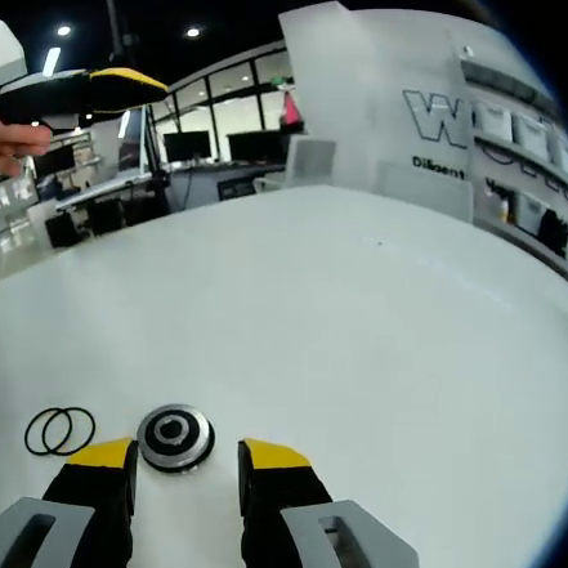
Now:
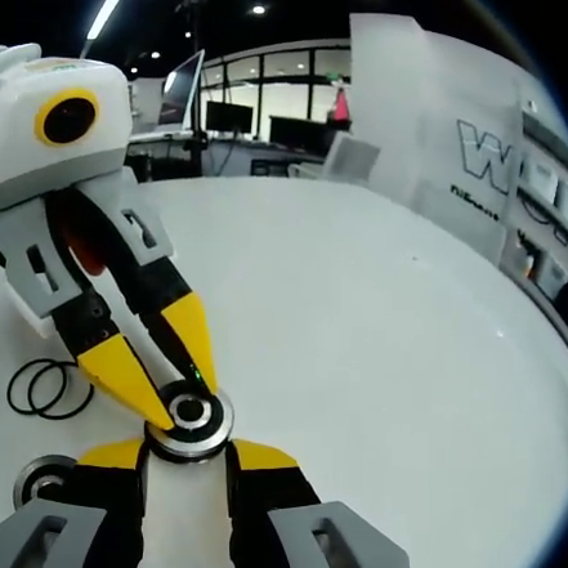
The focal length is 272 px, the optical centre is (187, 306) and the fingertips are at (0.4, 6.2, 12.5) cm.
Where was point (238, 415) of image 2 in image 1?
[220, 424]
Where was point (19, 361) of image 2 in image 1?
[32, 412]
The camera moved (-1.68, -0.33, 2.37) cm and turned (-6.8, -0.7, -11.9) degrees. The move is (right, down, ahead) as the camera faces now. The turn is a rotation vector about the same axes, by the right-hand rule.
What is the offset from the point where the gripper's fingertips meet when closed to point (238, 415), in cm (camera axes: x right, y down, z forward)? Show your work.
In image 1: (220, 424)
Lens distortion: too large to triangulate
Estimated depth: about 13.8 cm
Right of the camera: about 2.8 cm
Down from the camera: about 5.9 cm
From the fingertips = (right, down, depth) - fingertips = (2.8, 5.9, 13.8) - (0.4, 6.2, 12.5) = (2.4, -0.3, 1.3) cm
Between the fingers? maybe
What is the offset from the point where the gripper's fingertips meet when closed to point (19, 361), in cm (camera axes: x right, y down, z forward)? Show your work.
In image 1: (32, 412)
Lens distortion: too large to triangulate
Estimated depth: about 16.0 cm
Right of the camera: about -11.6 cm
Down from the camera: about 3.8 cm
From the fingertips = (right, down, depth) - fingertips = (-11.6, 3.8, 16.0) - (0.4, 6.2, 12.5) = (-12.0, -2.4, 3.5) cm
Between the fingers? no
